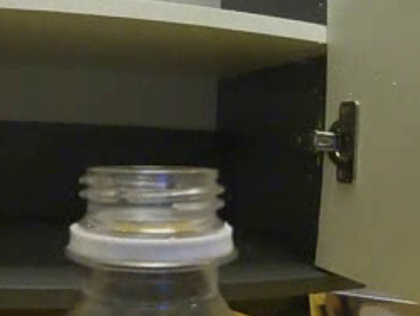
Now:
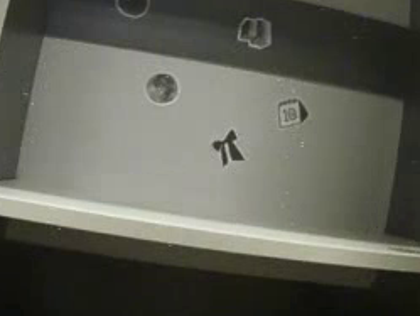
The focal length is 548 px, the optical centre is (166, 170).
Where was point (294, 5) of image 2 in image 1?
out of view
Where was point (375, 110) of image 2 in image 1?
out of view
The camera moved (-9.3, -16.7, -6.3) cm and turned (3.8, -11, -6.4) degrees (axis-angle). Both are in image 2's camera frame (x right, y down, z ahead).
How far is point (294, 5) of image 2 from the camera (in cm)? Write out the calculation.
Same point in image 1: out of view, so can't triangulate
Depth: about 66.7 cm
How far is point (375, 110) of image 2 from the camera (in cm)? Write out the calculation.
Same point in image 1: out of view, so can't triangulate
Depth: about 68.8 cm
